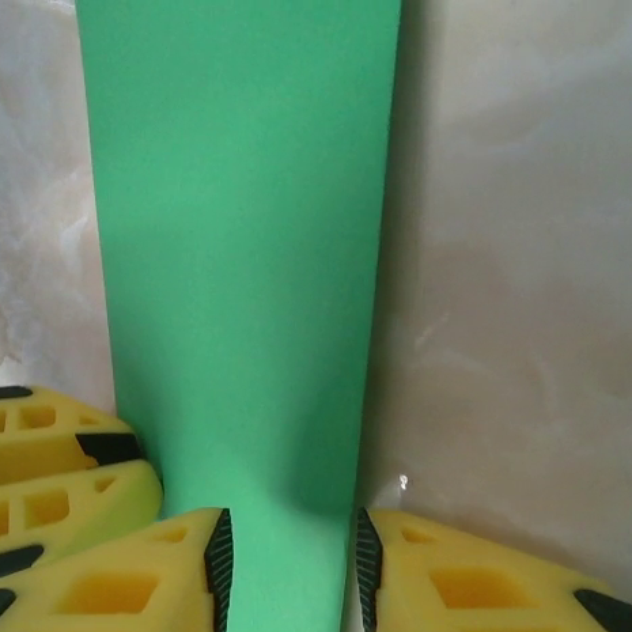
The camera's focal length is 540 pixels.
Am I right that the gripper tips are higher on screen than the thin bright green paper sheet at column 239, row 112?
no

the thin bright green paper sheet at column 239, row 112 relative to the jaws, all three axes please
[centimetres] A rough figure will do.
left by 1 centimetre; up by 7 centimetres; forward by 4 centimetres

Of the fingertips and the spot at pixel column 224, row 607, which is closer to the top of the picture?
the fingertips

